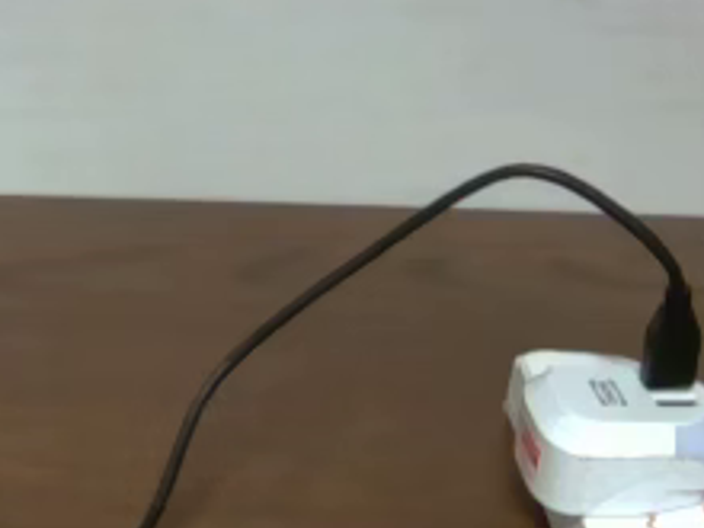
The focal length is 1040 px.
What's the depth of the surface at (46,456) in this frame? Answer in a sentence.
The photo places the surface at (46,456) at a depth of 384 mm.
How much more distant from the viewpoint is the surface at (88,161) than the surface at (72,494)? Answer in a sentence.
Along the optical axis, the surface at (88,161) lies beyond the surface at (72,494) by 239 mm.
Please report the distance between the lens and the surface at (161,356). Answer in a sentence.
The surface at (161,356) has a depth from the camera of 452 mm.
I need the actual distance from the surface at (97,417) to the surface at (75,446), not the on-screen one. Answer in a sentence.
Going straight from the surface at (97,417) to the surface at (75,446) covers 21 mm.
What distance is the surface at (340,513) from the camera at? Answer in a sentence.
The camera sees the surface at (340,513) at a depth of 368 mm.
